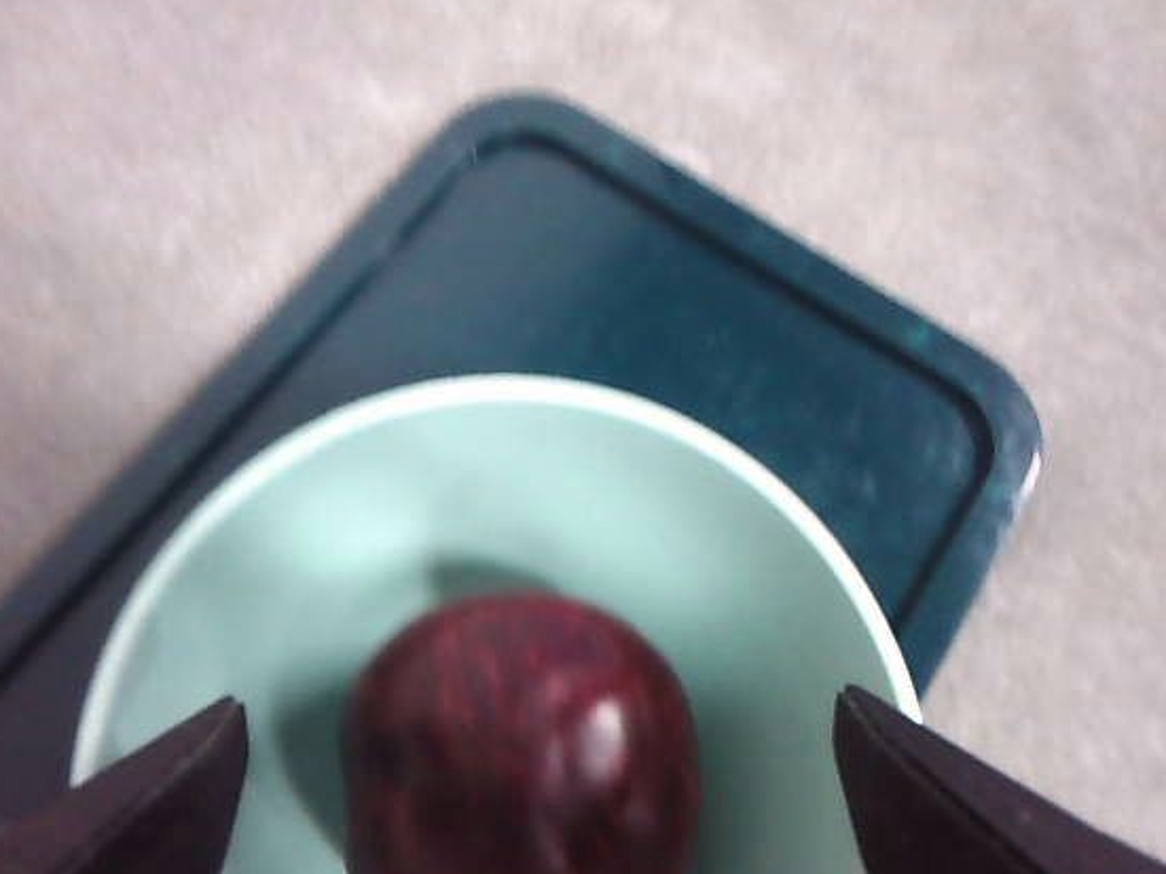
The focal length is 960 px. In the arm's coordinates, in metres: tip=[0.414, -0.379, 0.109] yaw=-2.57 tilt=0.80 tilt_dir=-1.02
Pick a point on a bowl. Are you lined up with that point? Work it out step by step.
Bowl: pixel (432, 492)
Going straight down, the gripper lands at: (550, 745)
Offset right in the picture ~ -0.021 m
Offset up in the picture ~ 0.050 m
Picture right, in the arm's axes = (cos(yaw), sin(yaw)) = (cos(-2.57), sin(-2.57)) = (-0.841, -0.541)
Picture up, in the arm's axes = (-sin(yaw), cos(yaw)) = (0.541, -0.841)
Move = offset right * picture right + offset up * picture up = -0.021 * (-0.841, -0.541) + 0.050 * (0.541, -0.841) = (0.045, -0.031) m
Target = tip + move = (0.414, -0.379) + (0.045, -0.031) = (0.459, -0.410) m
Distance to move = sqrt(0.045**2 + (-0.031)**2) = 0.055 m
Lined up (within 0.02 m)? 0.055 >= 0.02, so no
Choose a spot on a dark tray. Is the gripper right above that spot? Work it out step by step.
Dark tray: pixel (536, 244)
Going straight down, the gripper lands at: (550, 745)
Offset right in the picture ~ -0.002 m
Offset up in the picture ~ 0.128 m
Picture right, in the arm's axes = (cos(yaw), sin(yaw)) = (cos(-2.57), sin(-2.57)) = (-0.841, -0.541)
Picture up, in the arm's axes = (-sin(yaw), cos(yaw)) = (0.541, -0.841)
Move = offset right * picture right + offset up * picture up = -0.002 * (-0.841, -0.541) + 0.128 * (0.541, -0.841) = (0.071, -0.107) m
Target = tip + move = (0.414, -0.379) + (0.071, -0.107) = (0.485, -0.486) m
Distance to move = sqrt(0.071**2 + (-0.107)**2) = 0.128 m
Lined up (within 0.02 m)? 0.128 >= 0.02, so no
